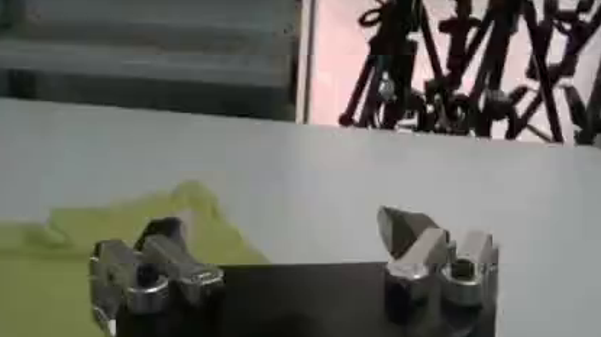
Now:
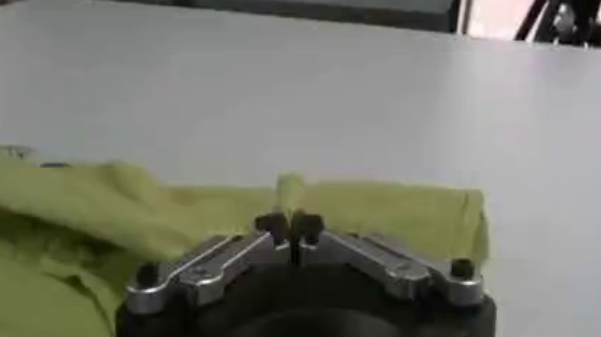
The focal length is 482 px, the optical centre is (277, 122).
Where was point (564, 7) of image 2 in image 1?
[385, 77]
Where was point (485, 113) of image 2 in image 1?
[314, 210]
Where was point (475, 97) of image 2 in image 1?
[305, 193]
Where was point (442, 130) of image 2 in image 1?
[275, 234]
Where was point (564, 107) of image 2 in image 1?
[379, 197]
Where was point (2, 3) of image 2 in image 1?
out of view
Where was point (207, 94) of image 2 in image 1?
[34, 211]
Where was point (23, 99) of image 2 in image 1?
out of view
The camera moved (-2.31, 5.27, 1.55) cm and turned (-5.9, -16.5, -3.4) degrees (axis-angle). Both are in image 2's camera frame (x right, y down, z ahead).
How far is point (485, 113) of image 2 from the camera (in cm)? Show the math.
In image 1: (314, 210)
Lens distortion: small
Without the rotation = (314, 210) rotated by (5.9, 16.5, 3.4) degrees = (455, 170)
Shift in y = 170 - 113 = 57 px
Pixels from centre = 170 - 122 = 48 px
Depth = (focal length · move down - pixels from centre · move ahead) / shift = (482 · 5.27 - 48 · 1.55) / 57 = (2540.14 - 74.4) / 57 = 2465.74 / 57 = 43.3 cm
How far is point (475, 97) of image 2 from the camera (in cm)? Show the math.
In image 1: (305, 193)
Lens distortion: small
Without the rotation = (305, 193) rotated by (5.9, 16.5, 3.4) degrees = (447, 151)
Shift in y = 151 - 97 = 54 px
Pixels from centre = 151 - 122 = 29 px
Depth = (focal length · move down - pixels from centre · move ahead) / shift = (482 · 5.27 - 29 · 1.55) / 54 = (2540.14 - 44.95) / 54 = 2495.19 / 54 = 46.2 cm
